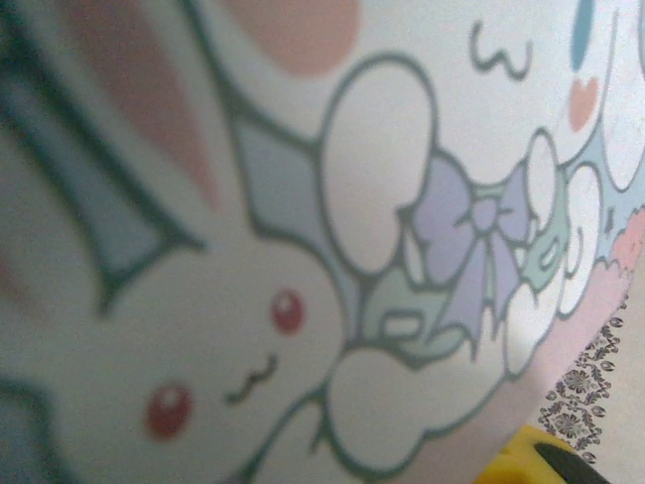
Query: Tell me the distance from the viewpoint to the spot at column 609, row 360. (in mm) Just the number.
Result: 518
Query: Quick one: depth of the spot at column 548, row 419 in mm? Just the number.
Result: 538
Query: Where along the depth axis is the spot at column 620, row 341, counting from the camera in mm? Just the number.
Result: 517
Query: Tell me how far into the scene the spot at column 555, row 433 sits, measured from the camera. (in mm) Just the number.
Result: 529
